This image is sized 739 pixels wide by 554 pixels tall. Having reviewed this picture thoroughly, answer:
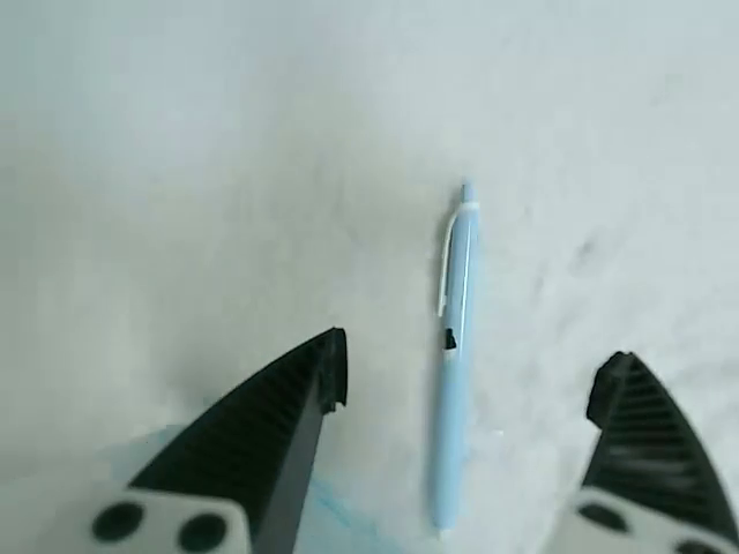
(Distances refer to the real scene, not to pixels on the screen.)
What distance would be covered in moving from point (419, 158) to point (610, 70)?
0.098 metres

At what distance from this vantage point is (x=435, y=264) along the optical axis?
0.830 ft

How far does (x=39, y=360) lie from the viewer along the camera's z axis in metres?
0.306

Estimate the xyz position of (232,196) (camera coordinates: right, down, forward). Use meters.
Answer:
(-0.074, -0.041, 0.292)

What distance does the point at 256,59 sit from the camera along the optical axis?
30.5cm

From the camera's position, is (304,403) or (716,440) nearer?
(304,403)

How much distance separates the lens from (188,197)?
0.299 metres

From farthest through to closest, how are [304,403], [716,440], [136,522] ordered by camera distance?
[716,440] → [304,403] → [136,522]

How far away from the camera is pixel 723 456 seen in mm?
208

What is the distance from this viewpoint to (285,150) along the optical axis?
0.288 metres

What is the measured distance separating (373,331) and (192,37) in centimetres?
21.5

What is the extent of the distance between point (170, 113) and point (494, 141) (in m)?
0.192

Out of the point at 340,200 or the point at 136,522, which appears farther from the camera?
the point at 340,200

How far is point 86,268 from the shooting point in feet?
1.017

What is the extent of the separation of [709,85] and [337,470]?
24.5 centimetres

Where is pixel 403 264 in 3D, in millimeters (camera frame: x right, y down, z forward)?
(19, -3, 257)

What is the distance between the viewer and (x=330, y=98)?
0.941ft
